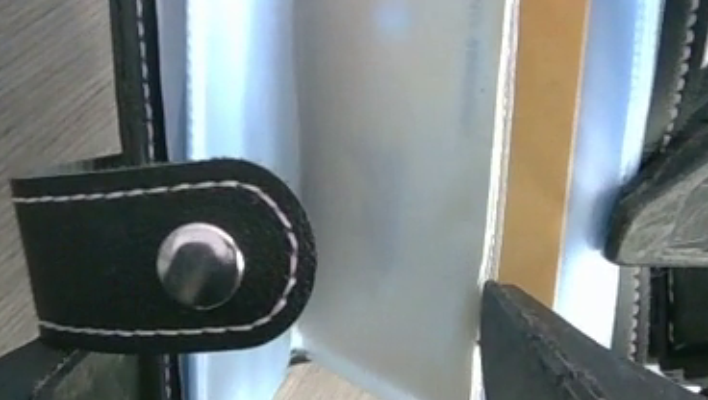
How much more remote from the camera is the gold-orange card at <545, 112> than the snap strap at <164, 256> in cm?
5.8
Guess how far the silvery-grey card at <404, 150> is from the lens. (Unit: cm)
13.7
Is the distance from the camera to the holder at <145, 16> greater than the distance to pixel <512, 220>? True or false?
false
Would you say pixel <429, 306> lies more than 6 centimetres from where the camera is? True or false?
true
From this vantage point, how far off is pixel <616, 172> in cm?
15.6
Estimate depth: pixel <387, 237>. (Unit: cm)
14.3
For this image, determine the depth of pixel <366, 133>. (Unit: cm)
13.9
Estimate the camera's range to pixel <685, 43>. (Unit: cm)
15.6
